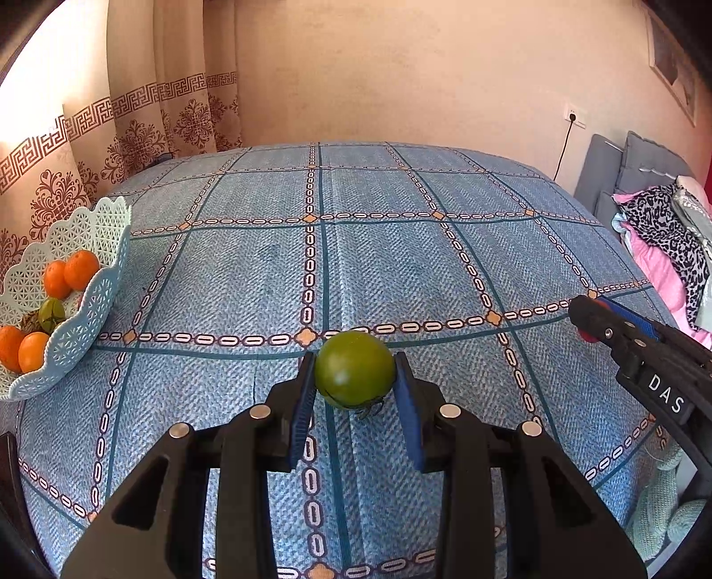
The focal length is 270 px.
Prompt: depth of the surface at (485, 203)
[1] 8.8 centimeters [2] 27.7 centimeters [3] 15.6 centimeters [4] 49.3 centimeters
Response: 2

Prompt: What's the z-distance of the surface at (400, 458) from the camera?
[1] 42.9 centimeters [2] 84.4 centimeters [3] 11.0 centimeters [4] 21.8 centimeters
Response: 3

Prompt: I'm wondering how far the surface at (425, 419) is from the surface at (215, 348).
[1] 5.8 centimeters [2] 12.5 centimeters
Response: 2

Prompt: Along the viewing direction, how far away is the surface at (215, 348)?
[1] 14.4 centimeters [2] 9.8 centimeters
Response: 1

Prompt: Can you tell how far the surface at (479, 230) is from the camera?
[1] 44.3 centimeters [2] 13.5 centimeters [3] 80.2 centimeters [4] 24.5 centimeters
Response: 4

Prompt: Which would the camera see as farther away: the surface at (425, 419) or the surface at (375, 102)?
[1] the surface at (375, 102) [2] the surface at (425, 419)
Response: 1

